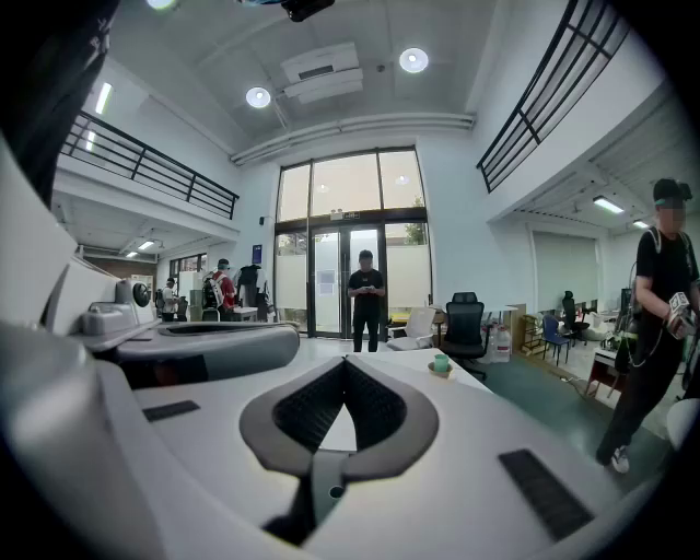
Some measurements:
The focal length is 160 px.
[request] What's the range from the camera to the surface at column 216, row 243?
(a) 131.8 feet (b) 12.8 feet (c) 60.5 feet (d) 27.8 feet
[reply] (b) 12.8 feet
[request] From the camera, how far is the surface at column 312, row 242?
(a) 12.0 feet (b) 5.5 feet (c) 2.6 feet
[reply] (a) 12.0 feet
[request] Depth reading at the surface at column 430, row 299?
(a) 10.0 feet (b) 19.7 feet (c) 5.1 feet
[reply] (a) 10.0 feet
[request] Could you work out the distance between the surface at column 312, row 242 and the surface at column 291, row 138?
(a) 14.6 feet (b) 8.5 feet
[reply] (b) 8.5 feet
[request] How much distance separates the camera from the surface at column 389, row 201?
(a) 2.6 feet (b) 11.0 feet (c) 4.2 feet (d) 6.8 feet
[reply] (b) 11.0 feet
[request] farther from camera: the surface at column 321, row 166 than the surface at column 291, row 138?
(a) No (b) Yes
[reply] (b) Yes
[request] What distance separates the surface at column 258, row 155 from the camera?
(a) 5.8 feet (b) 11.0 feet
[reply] (b) 11.0 feet
